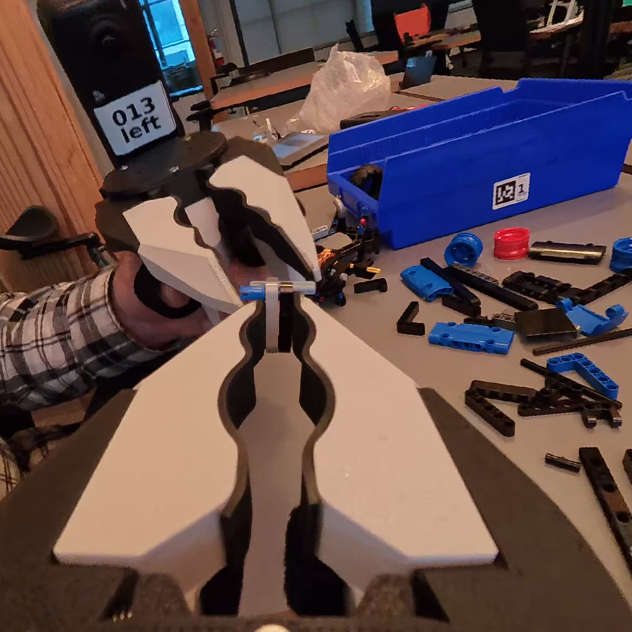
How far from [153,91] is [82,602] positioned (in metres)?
0.25

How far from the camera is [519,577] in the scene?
6.2 centimetres

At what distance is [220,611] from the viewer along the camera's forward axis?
203 millimetres

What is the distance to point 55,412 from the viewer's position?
0.53 meters

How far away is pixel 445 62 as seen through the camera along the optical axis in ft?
16.02

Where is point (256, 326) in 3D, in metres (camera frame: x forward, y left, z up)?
(0.120, 0.017, -0.003)

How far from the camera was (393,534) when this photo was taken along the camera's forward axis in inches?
2.59

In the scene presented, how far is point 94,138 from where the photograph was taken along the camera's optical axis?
14.517 ft

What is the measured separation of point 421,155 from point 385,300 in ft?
0.49

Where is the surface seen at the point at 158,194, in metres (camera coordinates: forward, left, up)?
(0.224, 0.081, 0.060)

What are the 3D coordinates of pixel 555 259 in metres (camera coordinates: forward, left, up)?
(0.437, -0.214, 0.049)

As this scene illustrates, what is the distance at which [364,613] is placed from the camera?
0.06 m

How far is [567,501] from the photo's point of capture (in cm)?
22.9

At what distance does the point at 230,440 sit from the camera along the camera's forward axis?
80mm
